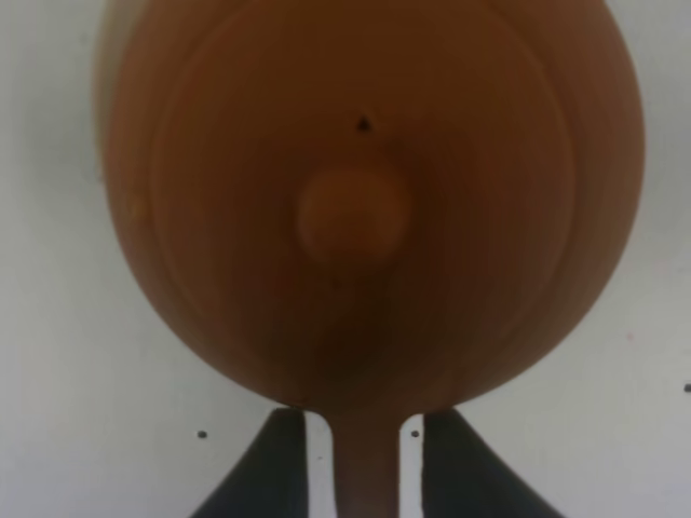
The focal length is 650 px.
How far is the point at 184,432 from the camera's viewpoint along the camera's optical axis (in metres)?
0.206

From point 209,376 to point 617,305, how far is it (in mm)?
118

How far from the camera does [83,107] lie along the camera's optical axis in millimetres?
175

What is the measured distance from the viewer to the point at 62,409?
207 mm

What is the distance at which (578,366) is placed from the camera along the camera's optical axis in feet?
0.616

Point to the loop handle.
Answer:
(366, 467)

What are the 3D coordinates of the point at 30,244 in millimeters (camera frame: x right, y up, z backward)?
(-90, 4, -190)

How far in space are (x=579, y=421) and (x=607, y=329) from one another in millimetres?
31

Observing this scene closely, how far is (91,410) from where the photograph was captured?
0.677 feet

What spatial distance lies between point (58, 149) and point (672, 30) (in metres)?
0.159

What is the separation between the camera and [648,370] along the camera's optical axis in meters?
0.187

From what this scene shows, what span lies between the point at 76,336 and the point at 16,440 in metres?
0.045

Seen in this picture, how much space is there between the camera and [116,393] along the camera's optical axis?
0.204m

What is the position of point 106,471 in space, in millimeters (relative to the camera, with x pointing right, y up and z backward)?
(-77, -69, -213)

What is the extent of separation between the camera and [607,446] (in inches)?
7.73
